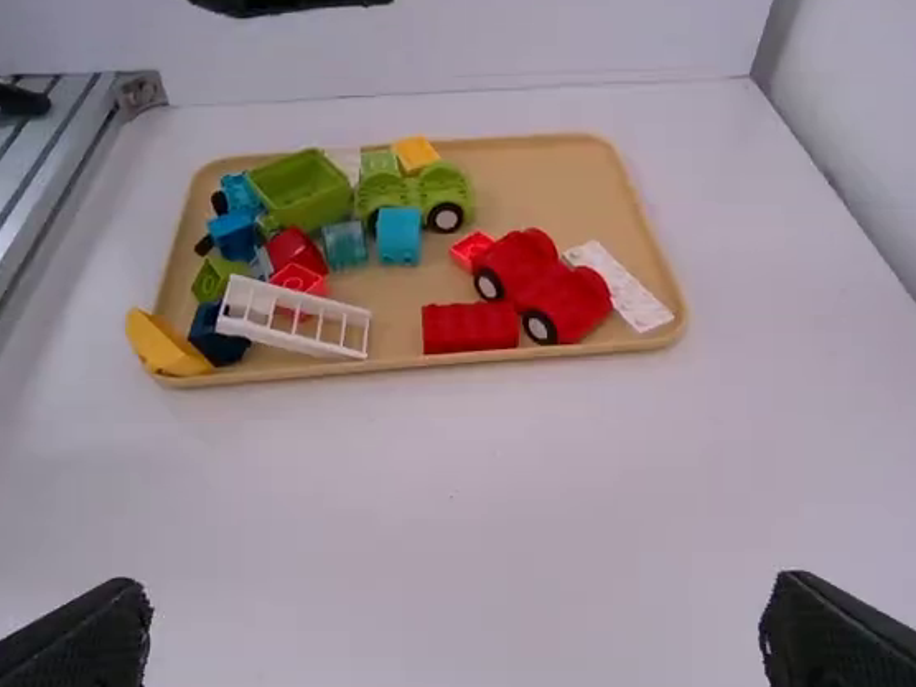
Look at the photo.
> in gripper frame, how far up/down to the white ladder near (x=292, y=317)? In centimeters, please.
Go 8.4 cm down.
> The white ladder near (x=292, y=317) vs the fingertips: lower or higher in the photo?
The white ladder near (x=292, y=317) is higher in the photo.
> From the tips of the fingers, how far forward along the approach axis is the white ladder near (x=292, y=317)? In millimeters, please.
Roughly 343 mm.
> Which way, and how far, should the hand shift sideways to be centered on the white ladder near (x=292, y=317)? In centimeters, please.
Estimate: 11.4 cm left.
